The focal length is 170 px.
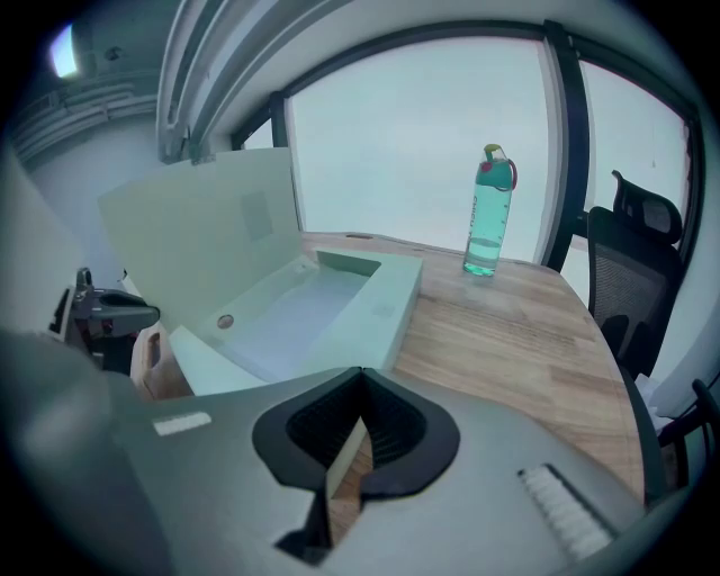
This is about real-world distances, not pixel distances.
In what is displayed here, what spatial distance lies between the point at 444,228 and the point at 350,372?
85.2cm

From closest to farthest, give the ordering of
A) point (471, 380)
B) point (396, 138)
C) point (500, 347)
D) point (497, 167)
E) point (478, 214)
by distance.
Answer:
point (471, 380) < point (500, 347) < point (497, 167) < point (478, 214) < point (396, 138)

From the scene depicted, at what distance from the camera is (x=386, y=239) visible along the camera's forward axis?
596 millimetres

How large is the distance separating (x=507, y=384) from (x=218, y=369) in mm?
279

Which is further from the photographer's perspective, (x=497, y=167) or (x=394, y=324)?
(x=497, y=167)

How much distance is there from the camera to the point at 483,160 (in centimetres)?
24.2

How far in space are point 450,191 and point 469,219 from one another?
0.16 metres

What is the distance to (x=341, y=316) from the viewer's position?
0.16 m

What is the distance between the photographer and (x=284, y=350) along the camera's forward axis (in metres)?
0.19

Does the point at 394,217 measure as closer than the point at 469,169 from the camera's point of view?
No

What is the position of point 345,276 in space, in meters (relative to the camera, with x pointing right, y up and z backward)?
(-0.034, 0.015, -0.332)

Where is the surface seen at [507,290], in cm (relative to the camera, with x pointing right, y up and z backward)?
(29.1, -1.5, -27.9)

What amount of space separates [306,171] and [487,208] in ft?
4.08

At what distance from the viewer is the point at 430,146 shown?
0.62 m

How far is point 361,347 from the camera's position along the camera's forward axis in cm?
13.1

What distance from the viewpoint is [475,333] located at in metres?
0.20

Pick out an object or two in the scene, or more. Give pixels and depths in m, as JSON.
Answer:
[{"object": "folder", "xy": [293, 309], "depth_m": 0.259}]

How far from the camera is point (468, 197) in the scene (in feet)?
2.09
